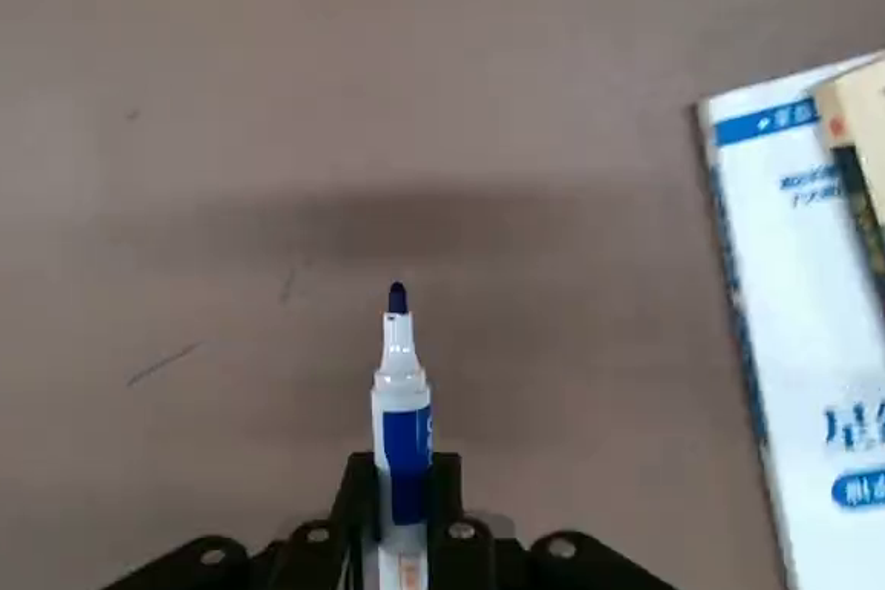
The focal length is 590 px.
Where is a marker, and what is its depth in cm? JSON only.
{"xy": [400, 391], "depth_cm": 13.8}
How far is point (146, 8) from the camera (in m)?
0.245
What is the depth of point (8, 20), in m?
0.256
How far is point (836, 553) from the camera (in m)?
0.230
